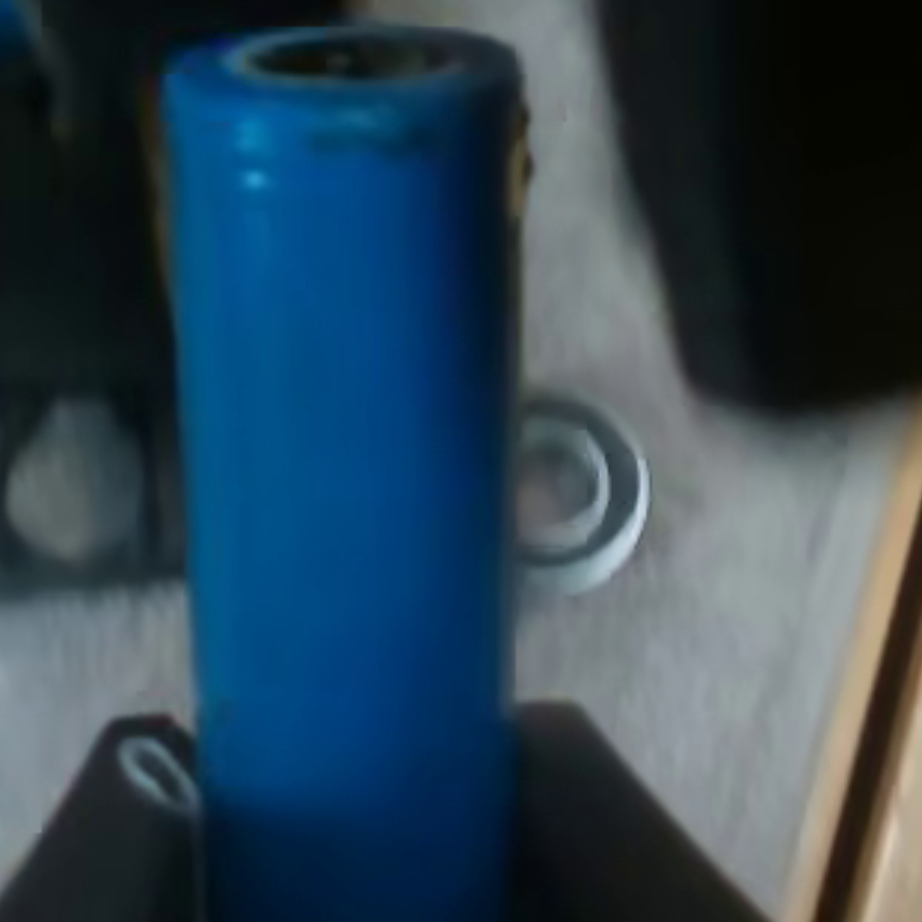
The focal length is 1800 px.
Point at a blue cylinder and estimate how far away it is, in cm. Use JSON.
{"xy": [339, 158], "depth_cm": 7.2}
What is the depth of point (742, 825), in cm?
27.1
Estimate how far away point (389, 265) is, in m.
0.07
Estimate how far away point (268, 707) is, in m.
0.08
